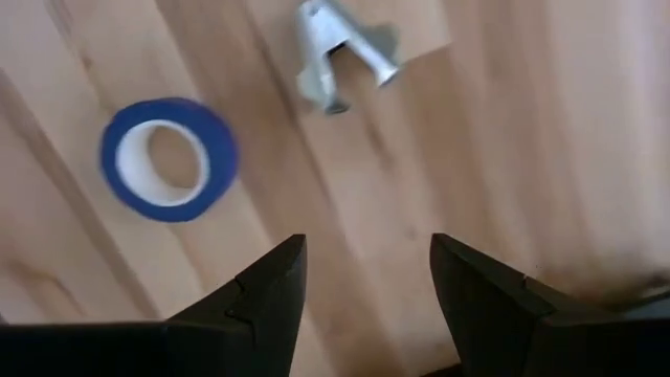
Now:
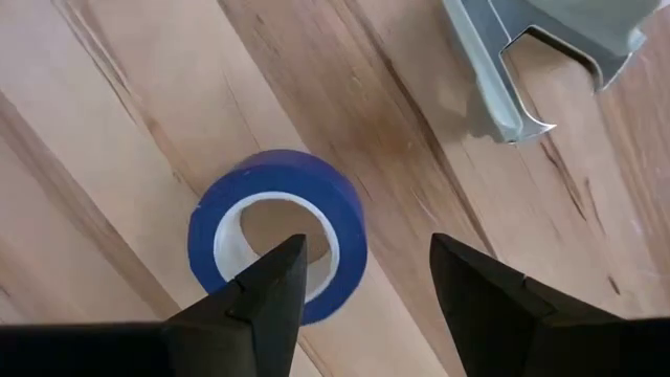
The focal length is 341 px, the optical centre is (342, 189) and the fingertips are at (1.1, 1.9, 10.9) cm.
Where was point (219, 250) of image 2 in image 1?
[123, 158]
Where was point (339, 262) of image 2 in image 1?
[210, 181]
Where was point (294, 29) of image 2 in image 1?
[200, 16]
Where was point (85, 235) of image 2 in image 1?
[18, 134]
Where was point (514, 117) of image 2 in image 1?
[322, 95]
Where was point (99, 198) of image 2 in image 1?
[35, 108]
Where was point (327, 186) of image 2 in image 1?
[210, 128]
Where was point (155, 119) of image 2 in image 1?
[90, 59]
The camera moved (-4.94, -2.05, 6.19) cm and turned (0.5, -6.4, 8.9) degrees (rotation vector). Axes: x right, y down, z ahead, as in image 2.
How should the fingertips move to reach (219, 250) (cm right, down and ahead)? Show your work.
In image 1: (123, 158)
Lens distortion: small
Without the rotation = (123, 158) rotated by (-0.5, 6.4, -8.9) degrees = (172, 192)
Parallax in y = 192 - 250 = -58 px
Pixels from centre = 192 - 189 = 3 px
Depth = (focal length × move down - pixels from centre × move ahead) / parallax = (341 × (-2.05) - 3 × 6.19) / (-58) = (-699.05 - 18.57) / (-58) = -717.62 / (-58) = 12.4 cm
Right of the camera = (x - centre x) × depth / focal length = (219 - 342) × 12.4 / 341 = -4.5 cm
Down from the camera = (y - centre y) × depth / focal length = (250 - 189) × 12.4 / 341 = 2.2 cm
From the fingertips = (right, down, depth) - fingertips = (-4.5, 2.2, 12.4) - (1.1, 1.9, 10.9) = (-5.6, 0.3, 1.5) cm
Would closing now pinch that exact spot? no
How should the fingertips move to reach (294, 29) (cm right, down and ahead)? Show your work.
In image 1: (200, 16)
Lens distortion: small
Without the rotation = (200, 16) rotated by (-0.5, 6.4, -8.9) degrees = (220, 47)
Parallax in x = 220 - 294 = -74 px
Pixels from centre = 220 - 342 = -122 px
Depth = (focal length × move right - pixels from centre × move ahead) / parallax = (341 × (-4.94) - (-122) × 6.19) / (-74) = (-1684.54 - (-755.18)) / (-74) = -929.36 / (-74) = 12.6 cm
Right of the camera = (x - centre x) × depth / focal length = (294 - 342) × 12.6 / 341 = -1.8 cm
Down from the camera = (y - centre y) × depth / focal length = (29 - 189) × 12.6 / 341 = -5.9 cm
From the fingertips = (right, down, depth) - fingertips = (-1.8, -5.9, 12.6) - (1.1, 1.9, 10.9) = (-2.9, -7.8, 1.7) cm
Would closing now pinch that exact spot? no
